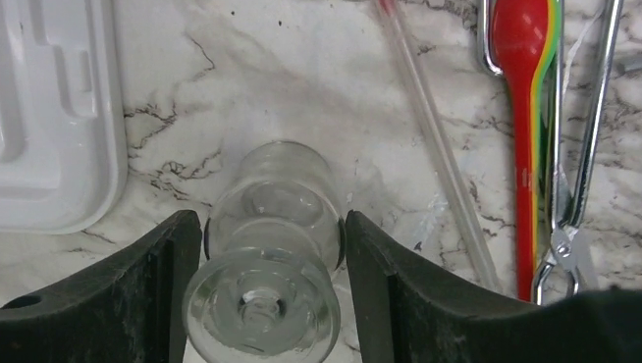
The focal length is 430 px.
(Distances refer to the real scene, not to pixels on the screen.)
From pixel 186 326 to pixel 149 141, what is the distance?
101 millimetres

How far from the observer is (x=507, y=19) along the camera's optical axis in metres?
0.153

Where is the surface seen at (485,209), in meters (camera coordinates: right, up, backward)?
(0.070, -0.012, -0.190)

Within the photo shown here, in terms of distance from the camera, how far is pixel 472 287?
0.085 meters

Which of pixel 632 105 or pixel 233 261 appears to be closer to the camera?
pixel 233 261

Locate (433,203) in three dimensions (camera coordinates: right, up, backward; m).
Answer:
(0.048, -0.009, -0.188)

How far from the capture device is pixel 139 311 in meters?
0.087

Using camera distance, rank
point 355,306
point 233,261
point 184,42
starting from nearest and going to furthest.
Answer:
point 233,261 < point 355,306 < point 184,42

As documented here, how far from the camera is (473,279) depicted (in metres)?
0.201

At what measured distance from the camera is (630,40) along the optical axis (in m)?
0.168

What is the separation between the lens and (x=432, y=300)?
0.072 meters

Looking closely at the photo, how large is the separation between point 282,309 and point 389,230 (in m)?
0.101

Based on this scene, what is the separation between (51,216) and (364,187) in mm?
136

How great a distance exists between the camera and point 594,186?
7.38 inches

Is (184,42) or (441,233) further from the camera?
(441,233)

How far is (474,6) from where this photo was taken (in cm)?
16.2
